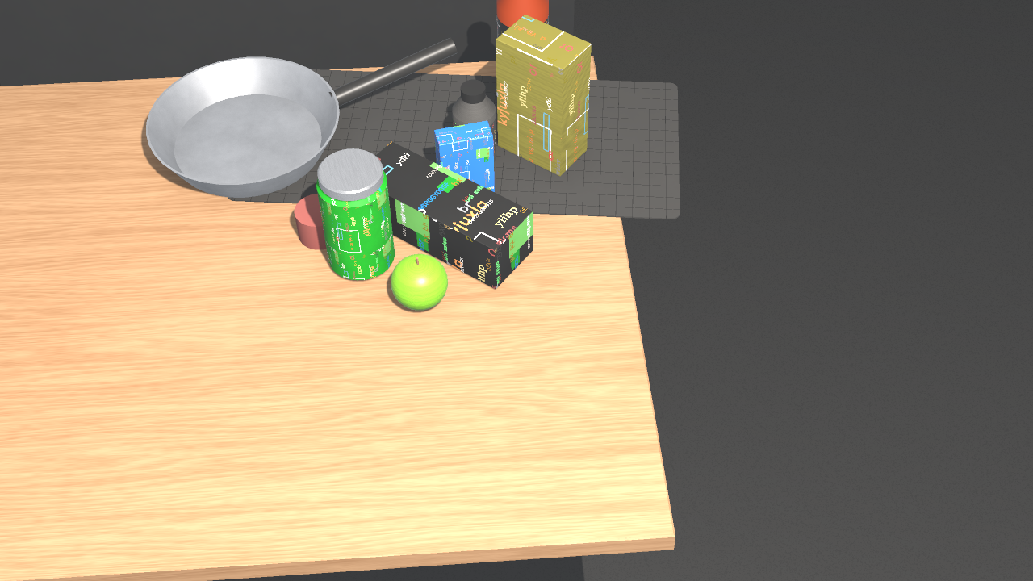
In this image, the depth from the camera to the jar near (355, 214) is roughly 151 cm.
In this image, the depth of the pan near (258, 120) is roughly 178 cm.
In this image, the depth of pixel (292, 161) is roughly 173 cm.
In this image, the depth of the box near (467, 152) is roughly 163 cm.
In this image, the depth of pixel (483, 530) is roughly 138 cm.
